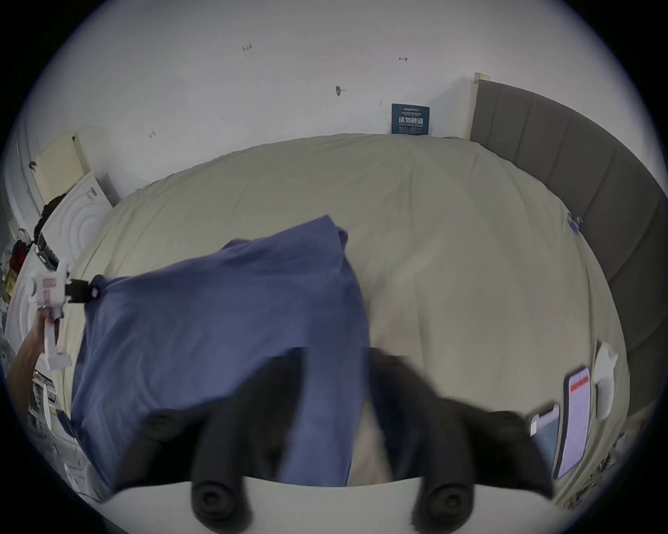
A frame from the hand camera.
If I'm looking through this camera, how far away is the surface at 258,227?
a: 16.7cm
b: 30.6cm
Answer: b
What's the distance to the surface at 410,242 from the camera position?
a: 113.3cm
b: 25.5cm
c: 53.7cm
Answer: b
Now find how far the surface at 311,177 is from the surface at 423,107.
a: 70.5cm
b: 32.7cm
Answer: a
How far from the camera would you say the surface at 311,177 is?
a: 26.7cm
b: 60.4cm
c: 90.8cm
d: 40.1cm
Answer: d
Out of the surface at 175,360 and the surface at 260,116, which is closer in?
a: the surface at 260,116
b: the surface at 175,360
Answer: b
